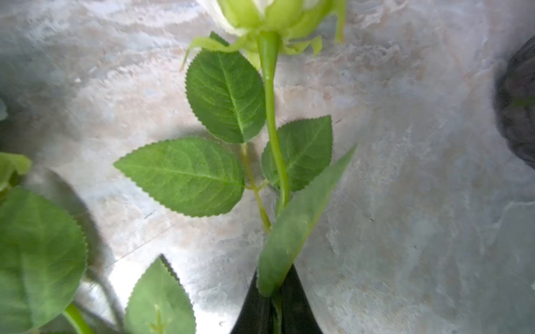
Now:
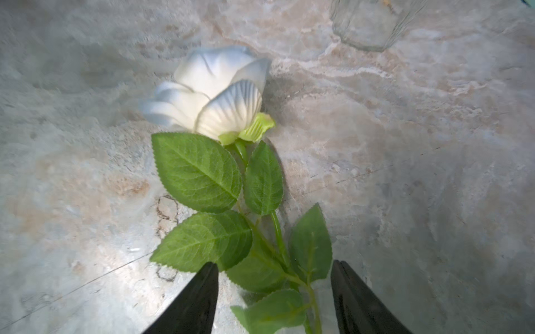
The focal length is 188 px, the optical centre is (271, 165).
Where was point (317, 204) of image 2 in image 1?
[155, 260]
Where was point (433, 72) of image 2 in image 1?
out of view
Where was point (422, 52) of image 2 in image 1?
out of view
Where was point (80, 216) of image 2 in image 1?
out of view
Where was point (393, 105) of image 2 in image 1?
hidden
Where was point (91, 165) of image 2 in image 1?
out of view
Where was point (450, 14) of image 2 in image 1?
out of view
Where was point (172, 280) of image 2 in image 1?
out of view
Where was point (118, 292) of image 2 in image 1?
out of view
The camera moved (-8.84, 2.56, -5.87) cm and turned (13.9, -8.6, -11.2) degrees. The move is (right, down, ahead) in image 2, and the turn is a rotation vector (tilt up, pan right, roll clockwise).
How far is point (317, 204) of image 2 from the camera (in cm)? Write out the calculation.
Match in image 1: (155, 260)
Lens distortion: small, but non-square pixels can throw off triangulation
Depth by eye ~ 14.6 cm
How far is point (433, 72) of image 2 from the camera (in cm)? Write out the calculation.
Match in image 1: out of view, so can't triangulate
Depth by eye ~ 18.1 cm
